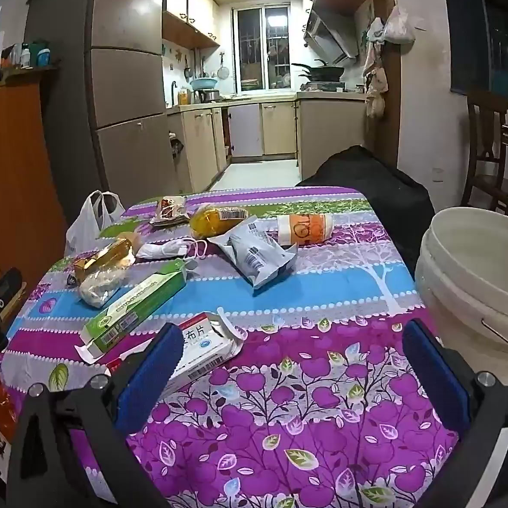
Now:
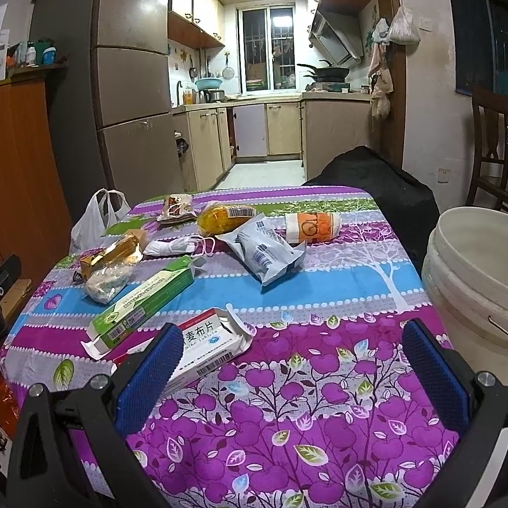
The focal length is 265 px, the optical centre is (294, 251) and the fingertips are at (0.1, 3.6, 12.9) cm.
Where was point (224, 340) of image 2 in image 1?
[215, 344]
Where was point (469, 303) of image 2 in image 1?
[461, 306]
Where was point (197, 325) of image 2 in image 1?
[188, 328]
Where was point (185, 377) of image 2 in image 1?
[176, 381]
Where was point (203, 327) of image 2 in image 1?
[194, 331]
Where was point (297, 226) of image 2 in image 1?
[289, 228]
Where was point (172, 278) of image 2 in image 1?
[164, 282]
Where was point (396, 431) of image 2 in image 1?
[387, 435]
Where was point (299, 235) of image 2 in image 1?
[291, 237]
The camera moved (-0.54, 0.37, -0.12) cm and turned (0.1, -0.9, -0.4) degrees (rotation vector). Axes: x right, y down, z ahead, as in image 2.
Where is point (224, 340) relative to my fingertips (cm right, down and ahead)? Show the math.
Match in image 1: (215, 344)
Lens distortion: small
Corrected for the turn = (215, 344) rotated by (-0.1, 0.9, 0.4) degrees = (219, 344)
Shift in x = 219 - 224 = -5 px, too small to triangulate
Estimated depth: about 22.6 cm
Right of the camera: about -6.4 cm
Down from the camera: about 8.1 cm
Offset = (right, down, depth) - fingertips = (-6.4, 8.1, 22.6) - (0.1, 3.6, 12.9) = (-6.5, 4.5, 9.7) cm
Would the fingertips close on that exact spot? no
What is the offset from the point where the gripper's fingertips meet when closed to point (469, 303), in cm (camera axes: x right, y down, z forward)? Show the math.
Match in image 1: (461, 306)
Lens distortion: too large to triangulate
Estimated depth: about 21.4 cm
Right of the camera: about 17.2 cm
Down from the camera: about 5.2 cm
Offset = (right, down, depth) - fingertips = (17.2, 5.2, 21.4) - (0.1, 3.6, 12.9) = (17.1, 1.6, 8.5) cm
Would the fingertips close on that exact spot? no
